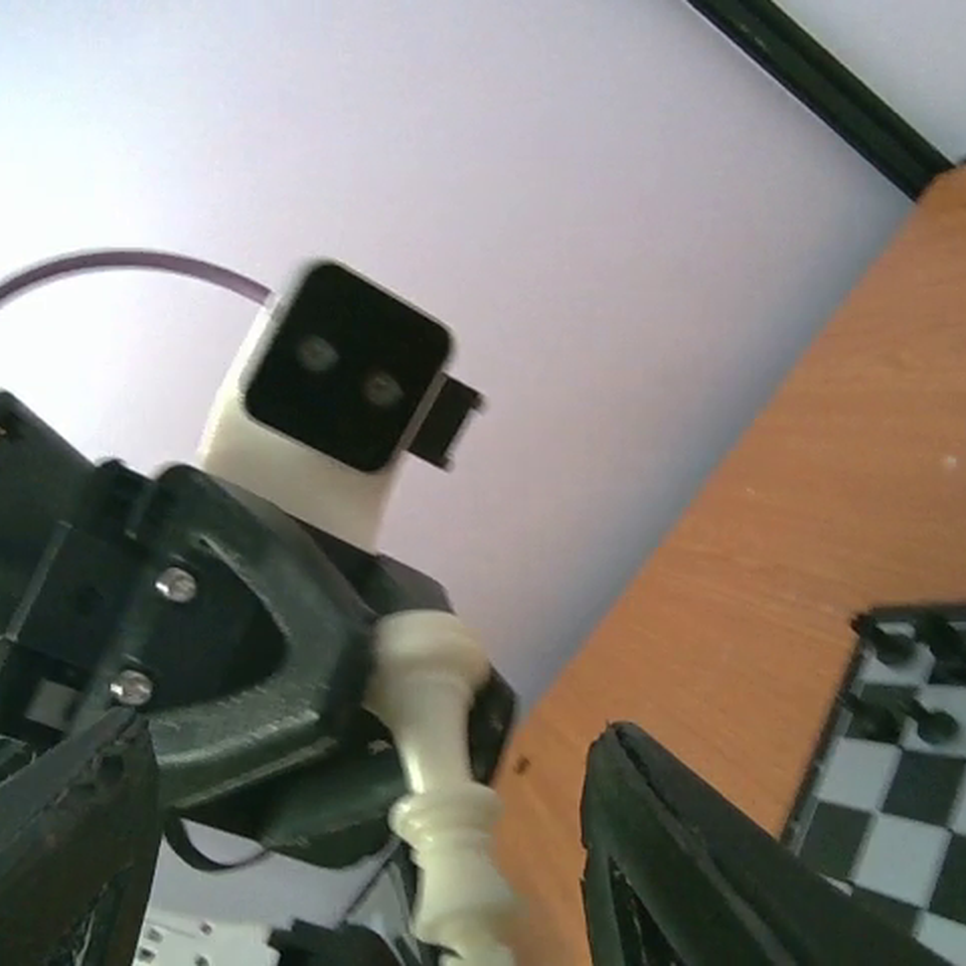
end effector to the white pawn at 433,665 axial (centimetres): 1.1
